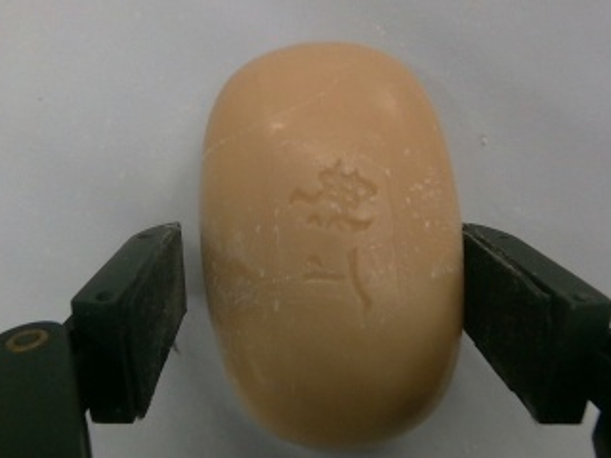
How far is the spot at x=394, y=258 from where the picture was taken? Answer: 83 mm.
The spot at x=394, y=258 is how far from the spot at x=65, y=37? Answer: Approximately 102 mm.
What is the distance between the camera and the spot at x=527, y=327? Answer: It's roughly 69 mm from the lens.
